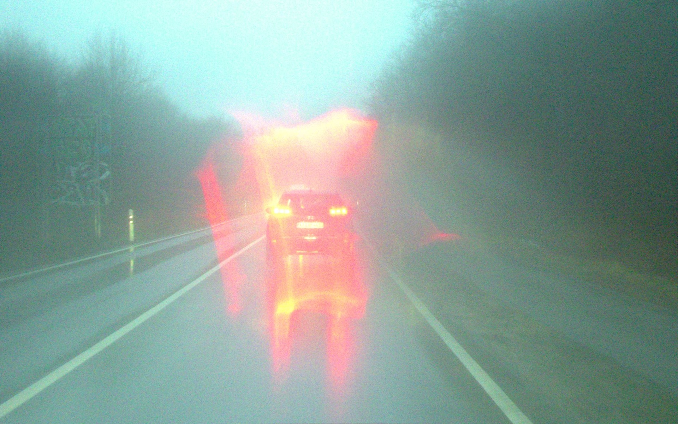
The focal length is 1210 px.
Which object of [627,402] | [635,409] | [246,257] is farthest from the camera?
[246,257]

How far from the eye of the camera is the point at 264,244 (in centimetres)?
2277

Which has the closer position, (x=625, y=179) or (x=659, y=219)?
(x=659, y=219)

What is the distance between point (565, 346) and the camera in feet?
40.3

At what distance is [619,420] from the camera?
325 inches

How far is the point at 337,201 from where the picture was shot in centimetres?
2308

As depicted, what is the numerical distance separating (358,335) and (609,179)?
18.5m

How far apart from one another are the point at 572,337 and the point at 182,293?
251 inches

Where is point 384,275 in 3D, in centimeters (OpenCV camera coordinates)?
(89, 126, 2273)

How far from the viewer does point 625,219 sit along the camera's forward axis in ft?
128

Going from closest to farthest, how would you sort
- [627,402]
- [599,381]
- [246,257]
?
[627,402]
[599,381]
[246,257]

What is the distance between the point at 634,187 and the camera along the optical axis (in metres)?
36.6

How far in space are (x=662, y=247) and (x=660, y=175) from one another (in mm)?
4163

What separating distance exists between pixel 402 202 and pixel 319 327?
1619 centimetres

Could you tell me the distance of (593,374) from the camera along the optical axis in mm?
10423

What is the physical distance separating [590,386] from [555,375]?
0.47 meters

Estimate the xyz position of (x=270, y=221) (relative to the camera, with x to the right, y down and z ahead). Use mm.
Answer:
(-1255, 258, 22824)

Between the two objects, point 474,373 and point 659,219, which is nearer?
point 474,373

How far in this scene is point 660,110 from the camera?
3619cm

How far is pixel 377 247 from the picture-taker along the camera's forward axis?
75.0ft

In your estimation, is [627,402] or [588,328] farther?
[588,328]

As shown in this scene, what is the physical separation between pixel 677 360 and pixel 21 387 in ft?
19.2

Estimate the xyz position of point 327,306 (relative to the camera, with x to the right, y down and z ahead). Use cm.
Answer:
(-18, 185, 2279)
